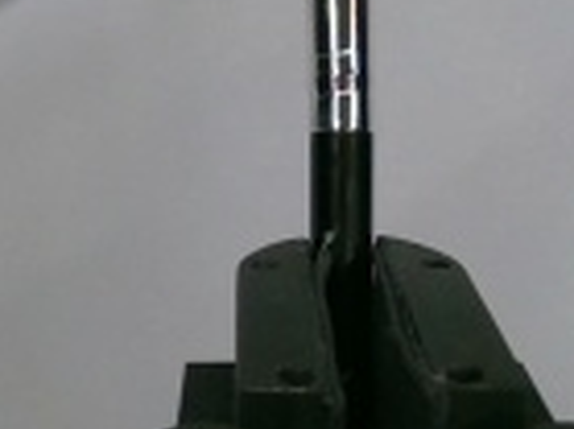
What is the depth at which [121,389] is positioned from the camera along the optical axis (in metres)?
0.178

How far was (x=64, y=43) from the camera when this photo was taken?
0.726 feet

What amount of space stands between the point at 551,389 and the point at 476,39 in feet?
0.293

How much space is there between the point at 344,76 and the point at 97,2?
0.139m

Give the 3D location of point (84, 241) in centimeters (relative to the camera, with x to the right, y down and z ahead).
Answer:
(-4.4, 0.6, 19.5)

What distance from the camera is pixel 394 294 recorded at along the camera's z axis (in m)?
0.096

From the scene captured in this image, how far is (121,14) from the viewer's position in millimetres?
226

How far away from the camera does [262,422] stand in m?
0.078

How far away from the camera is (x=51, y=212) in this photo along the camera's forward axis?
198mm

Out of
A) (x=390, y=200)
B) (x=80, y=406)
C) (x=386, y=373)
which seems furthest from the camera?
(x=390, y=200)

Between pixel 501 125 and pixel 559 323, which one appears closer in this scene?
pixel 559 323

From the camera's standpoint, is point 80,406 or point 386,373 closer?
point 386,373

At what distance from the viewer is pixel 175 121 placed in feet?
0.690

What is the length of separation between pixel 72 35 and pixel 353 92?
0.442ft

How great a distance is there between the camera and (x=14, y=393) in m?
0.177

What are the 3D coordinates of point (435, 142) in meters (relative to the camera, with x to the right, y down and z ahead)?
(0.034, -0.016, 0.209)

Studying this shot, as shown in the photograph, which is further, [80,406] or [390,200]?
[390,200]

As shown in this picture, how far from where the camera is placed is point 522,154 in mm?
208

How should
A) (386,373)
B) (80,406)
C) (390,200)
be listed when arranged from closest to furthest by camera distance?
(386,373) → (80,406) → (390,200)

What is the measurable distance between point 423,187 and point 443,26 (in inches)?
1.84

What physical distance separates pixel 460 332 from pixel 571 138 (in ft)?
0.442

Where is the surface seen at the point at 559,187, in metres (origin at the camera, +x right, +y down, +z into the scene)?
(0.061, -0.006, 0.203)
